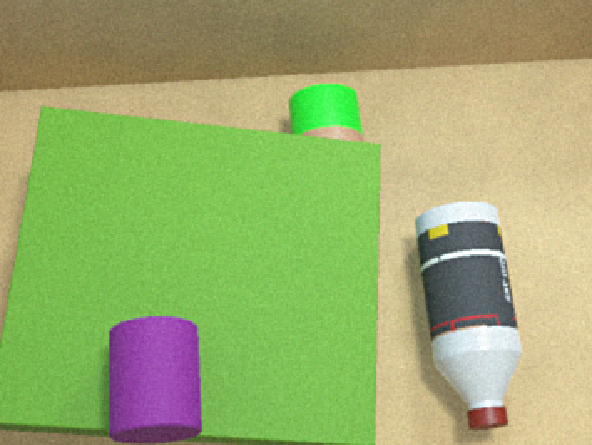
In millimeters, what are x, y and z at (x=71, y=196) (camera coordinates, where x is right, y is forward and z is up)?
(-160, 701, 19)

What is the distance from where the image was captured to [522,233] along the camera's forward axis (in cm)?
82.1

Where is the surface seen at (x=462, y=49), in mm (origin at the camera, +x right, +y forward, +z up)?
(148, 850, 153)

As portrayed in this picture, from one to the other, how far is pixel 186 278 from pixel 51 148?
139 millimetres

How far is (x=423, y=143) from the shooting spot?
849mm

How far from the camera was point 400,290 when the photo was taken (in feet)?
2.626

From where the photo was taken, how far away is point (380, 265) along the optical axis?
808 mm

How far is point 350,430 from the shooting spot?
2.197ft

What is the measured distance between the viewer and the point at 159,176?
0.716 meters

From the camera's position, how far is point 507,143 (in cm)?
85.1

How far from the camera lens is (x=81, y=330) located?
0.669 meters

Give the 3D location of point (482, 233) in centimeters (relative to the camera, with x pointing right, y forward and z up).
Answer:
(14.5, 74.9, -0.8)

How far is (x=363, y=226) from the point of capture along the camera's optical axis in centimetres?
72.4
